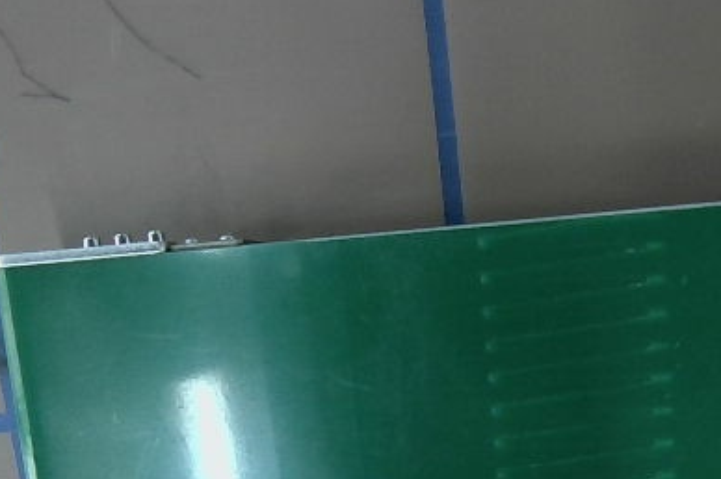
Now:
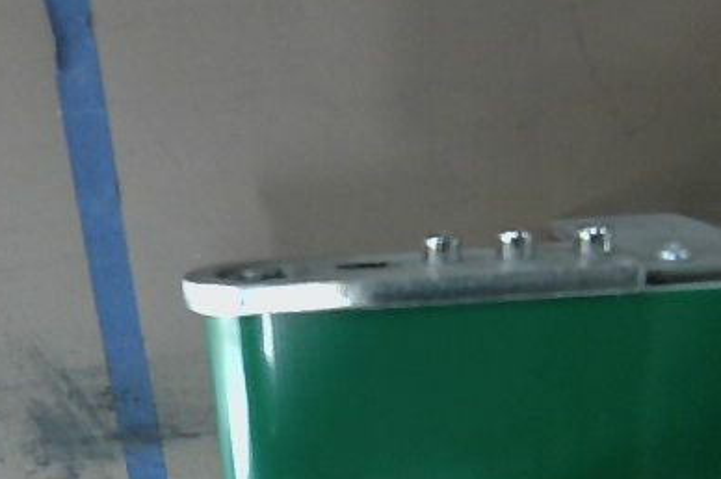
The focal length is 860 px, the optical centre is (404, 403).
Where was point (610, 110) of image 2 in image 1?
[225, 193]
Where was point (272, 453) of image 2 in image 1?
[17, 326]
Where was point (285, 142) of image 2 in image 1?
[70, 215]
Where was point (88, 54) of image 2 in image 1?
out of view
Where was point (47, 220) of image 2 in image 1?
out of view
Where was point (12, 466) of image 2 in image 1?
out of view
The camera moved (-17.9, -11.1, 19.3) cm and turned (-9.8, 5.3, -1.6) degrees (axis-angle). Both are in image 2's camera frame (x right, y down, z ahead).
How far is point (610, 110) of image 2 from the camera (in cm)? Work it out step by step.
In image 1: (225, 193)
Lens distortion: small
Without the rotation = (225, 193) rotated by (9.8, -5.3, 1.6) degrees = (135, 14)
Shift in x = 135 - 610 = -475 px
Pixels from centre = 135 - 404 = -269 px
Depth = (focal length * move right - pixels from centre * move ahead) / shift = (860 * (-17.9) - (-269) * 19.3) / (-475) = (-15394 - (-5191.7)) / (-475) = -10202.3 / (-475) = 21.5 cm
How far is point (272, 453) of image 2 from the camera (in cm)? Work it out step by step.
In image 1: (17, 326)
Lens distortion: small
Without the rotation = (17, 326) rotated by (9.8, -5.3, 1.6) degrees = (-93, 153)
Shift in x = -93 - 272 = -365 px
Pixels from centre = -93 - 404 = -497 px
Depth = (focal length * move right - pixels from centre * move ahead) / shift = (860 * (-17.9) - (-497) * 19.3) / (-365) = (-15394 - (-9592.1)) / (-365) = -5801.9 / (-365) = 15.9 cm
